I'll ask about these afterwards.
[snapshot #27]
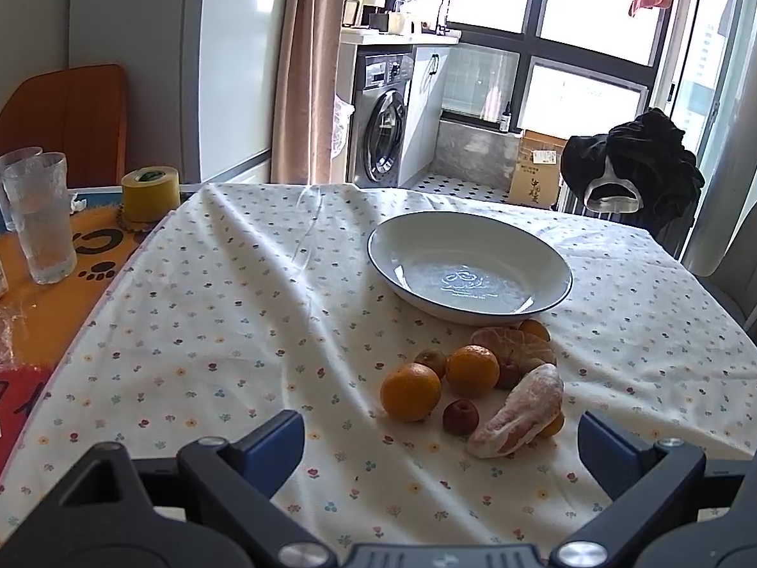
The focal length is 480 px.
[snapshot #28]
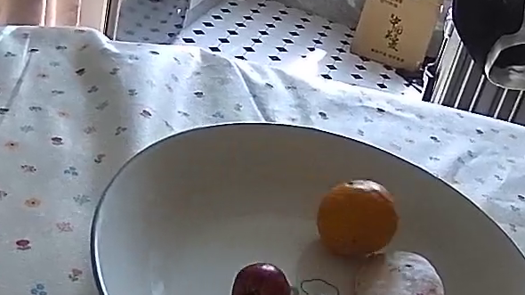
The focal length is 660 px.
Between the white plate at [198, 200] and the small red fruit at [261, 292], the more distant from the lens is the white plate.
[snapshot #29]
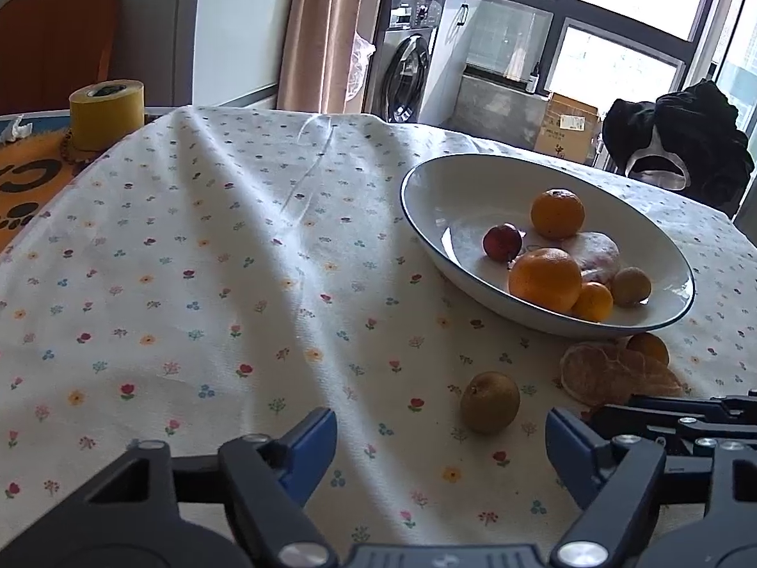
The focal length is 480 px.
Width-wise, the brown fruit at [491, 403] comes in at 0.026 metres.
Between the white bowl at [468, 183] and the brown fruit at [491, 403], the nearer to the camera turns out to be the brown fruit.
